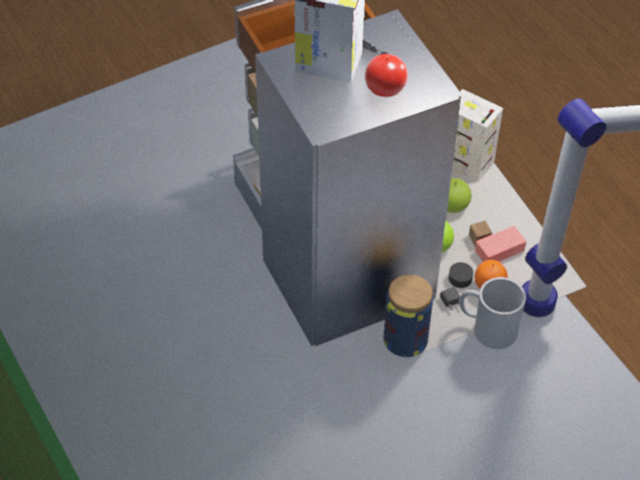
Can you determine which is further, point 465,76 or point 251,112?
point 465,76

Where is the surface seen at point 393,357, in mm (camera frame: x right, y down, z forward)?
(135, 216, 2511)

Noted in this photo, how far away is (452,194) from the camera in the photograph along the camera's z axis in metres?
2.680

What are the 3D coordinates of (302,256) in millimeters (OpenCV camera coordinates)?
(-30, 29, 2370)

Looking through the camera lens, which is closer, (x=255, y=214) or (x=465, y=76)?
(x=255, y=214)

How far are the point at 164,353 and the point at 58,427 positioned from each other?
0.775ft

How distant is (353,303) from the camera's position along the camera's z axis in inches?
97.32

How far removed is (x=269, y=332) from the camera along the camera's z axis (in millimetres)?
2543

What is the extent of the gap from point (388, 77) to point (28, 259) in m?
0.900

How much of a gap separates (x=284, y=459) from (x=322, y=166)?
55.3 cm

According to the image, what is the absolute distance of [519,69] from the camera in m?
4.137

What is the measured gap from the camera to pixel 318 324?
247.2 centimetres

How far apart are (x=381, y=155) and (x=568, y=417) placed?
0.619 meters

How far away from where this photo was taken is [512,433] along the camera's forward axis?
2412 millimetres

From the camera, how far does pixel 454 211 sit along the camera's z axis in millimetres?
2700

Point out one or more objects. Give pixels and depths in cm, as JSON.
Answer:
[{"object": "block", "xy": [501, 245], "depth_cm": 263.6}, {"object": "mug", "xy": [492, 322], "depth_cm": 246.4}]

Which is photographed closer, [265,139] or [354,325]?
[265,139]

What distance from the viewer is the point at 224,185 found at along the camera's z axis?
2769mm
